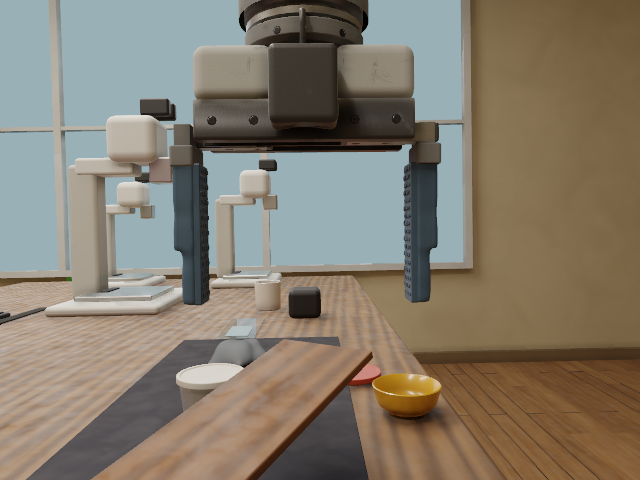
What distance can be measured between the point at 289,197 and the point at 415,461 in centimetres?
303.5

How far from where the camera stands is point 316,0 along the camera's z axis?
23.3 cm

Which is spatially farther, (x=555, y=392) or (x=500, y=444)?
(x=555, y=392)

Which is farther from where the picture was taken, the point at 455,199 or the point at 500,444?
the point at 455,199

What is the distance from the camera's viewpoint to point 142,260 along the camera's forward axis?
354.9 cm

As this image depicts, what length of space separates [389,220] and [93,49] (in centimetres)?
247.1

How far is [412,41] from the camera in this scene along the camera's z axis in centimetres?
352.1

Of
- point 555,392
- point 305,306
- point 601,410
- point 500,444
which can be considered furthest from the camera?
point 555,392

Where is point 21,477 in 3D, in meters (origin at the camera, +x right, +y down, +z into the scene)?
(-0.349, 0.277, 0.567)

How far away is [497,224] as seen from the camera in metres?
3.581

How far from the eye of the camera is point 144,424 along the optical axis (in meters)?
0.700

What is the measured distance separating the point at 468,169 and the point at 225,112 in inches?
136.40

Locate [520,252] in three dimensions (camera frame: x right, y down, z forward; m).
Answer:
(1.483, 0.092, 3.590)

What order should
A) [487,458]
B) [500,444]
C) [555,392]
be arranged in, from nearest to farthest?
[487,458] < [500,444] < [555,392]

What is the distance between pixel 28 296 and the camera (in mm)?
2120

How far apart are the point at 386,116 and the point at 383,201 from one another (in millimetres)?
3348

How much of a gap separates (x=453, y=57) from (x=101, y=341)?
3.174m

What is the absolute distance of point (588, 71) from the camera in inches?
139.90

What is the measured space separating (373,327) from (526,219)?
2655 millimetres

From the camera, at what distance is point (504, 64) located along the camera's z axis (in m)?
3.545

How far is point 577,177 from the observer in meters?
3.577

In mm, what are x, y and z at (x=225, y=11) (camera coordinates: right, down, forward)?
(-681, -1648, 3499)

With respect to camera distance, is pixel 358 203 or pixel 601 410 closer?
pixel 601 410
